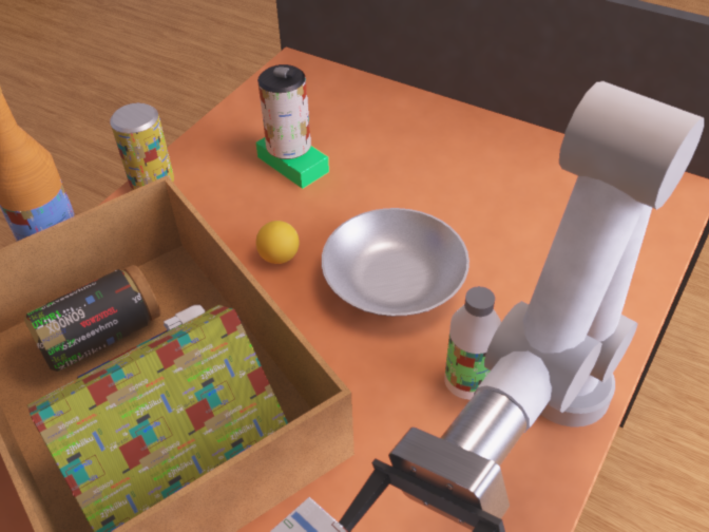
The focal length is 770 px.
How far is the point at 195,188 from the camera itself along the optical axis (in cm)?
113.0

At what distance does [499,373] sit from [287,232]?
1.381 ft

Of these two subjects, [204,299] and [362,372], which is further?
[204,299]

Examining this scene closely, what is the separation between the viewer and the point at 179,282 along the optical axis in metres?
1.000

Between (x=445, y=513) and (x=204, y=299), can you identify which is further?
(x=204, y=299)

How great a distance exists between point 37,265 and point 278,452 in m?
0.406

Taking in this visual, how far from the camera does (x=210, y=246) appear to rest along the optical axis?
3.013ft

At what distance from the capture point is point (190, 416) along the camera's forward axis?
0.750 meters

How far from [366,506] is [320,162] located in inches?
24.29

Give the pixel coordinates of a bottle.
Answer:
[471,342]

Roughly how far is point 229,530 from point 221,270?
12.10 inches

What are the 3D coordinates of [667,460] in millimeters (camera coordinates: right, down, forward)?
(615, 383, 1535)

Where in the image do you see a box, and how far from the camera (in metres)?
(158, 417), 0.737 metres

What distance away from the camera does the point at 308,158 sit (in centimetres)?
112.2

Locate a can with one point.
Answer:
(285, 113)

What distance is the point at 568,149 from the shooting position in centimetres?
56.5

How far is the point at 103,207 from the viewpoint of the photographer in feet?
3.048

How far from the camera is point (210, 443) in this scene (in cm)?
76.0

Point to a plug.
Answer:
(184, 317)

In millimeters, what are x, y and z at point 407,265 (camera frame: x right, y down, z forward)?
(69, -1, 1011)
